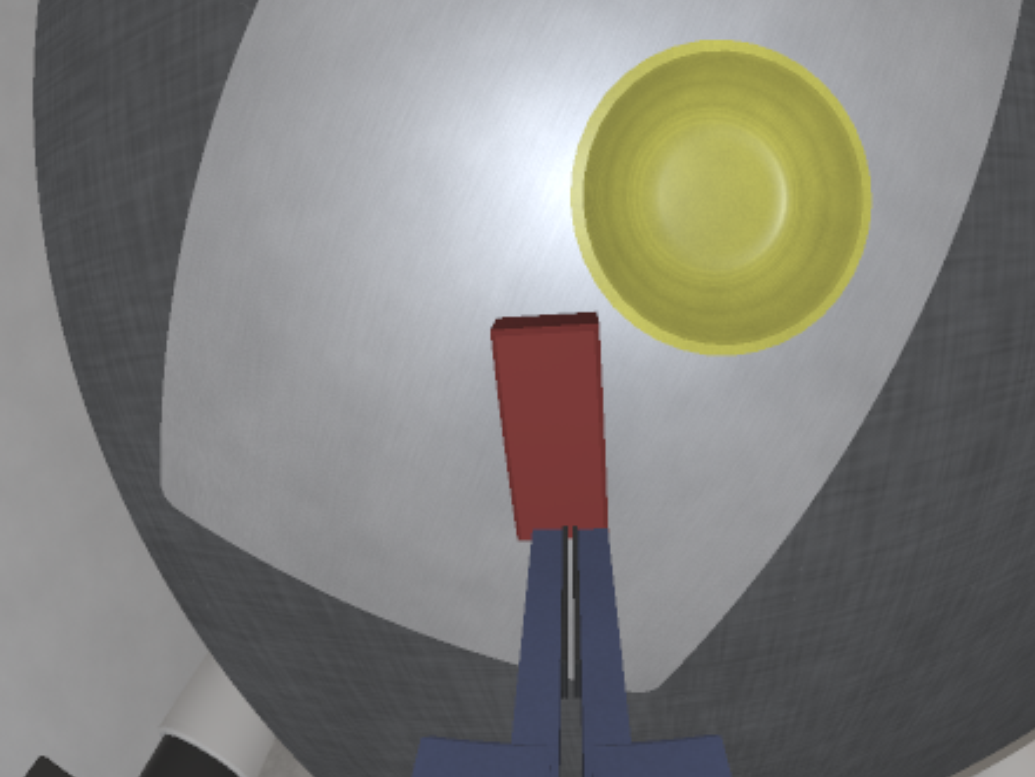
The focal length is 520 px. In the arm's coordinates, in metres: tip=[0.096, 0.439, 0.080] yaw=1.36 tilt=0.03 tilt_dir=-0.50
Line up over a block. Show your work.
Block: at (552, 419)
Where the gripper would land: (571, 434)
Gap right in the picture ≈ -0.005 m
Gap up in the picture ≈ 0.005 m
Picture right, in the arm's axes = (cos(yaw), sin(yaw)) = (cos(1.36), sin(1.36)) = (0.209, 0.978)
Picture up, in the arm's axes = (-sin(yaw), cos(yaw)) = (-0.978, 0.209)
Move = gap right * picture right + gap up * picture up = -0.005 * (0.209, 0.978) + 0.005 * (-0.978, 0.209) = (-0.006, -0.004) m
New position = tip + move = (0.096, 0.439) + (-0.006, -0.004) = (0.090, 0.435) m
Length of the move = sqrt((-0.006)^2 + (-0.004)^2) = 0.007 m
Already lined up (within 0.02 m)? 0.007 < 0.02, so yes
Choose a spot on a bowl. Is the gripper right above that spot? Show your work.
Bowl: at (721, 198)
Where the gripper would land: (571, 434)
Gap right in the picture ≈ 0.043 m
Gap up in the picture ≈ 0.065 m
Picture right, in the arm's axes = (cos(yaw), sin(yaw)) = (cos(1.36), sin(1.36)) = (0.209, 0.978)
Picture up, in the arm's axes = (-sin(yaw), cos(yaw)) = (-0.978, 0.209)
Move = gap right * picture right + gap up * picture up = 0.043 * (0.209, 0.978) + 0.065 * (-0.978, 0.209) = (-0.055, 0.056) m
New position = tip + move = (0.096, 0.439) + (-0.055, 0.056) = (0.041, 0.495) m
Length of the move = sqrt((-0.055)^2 + 0.056^2) = 0.078 m
Lined up (within 0.02 m)? 0.078 >= 0.02, so no
